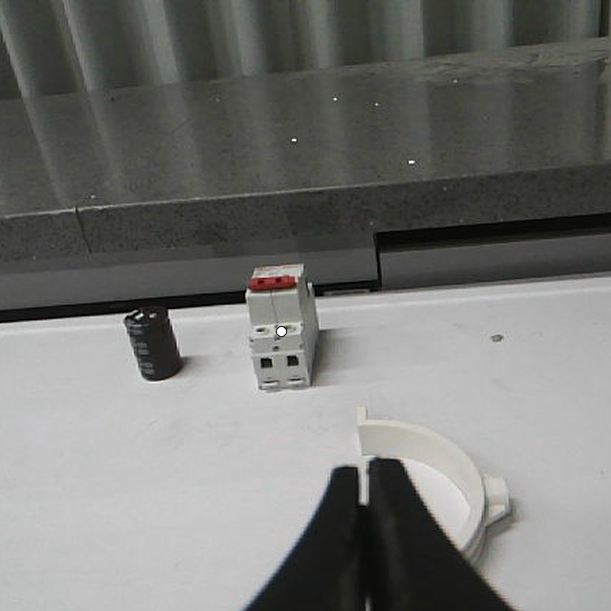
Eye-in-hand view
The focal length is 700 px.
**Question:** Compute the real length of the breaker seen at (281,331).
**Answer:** About 83 mm.

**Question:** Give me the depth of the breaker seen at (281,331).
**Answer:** About 458 mm.

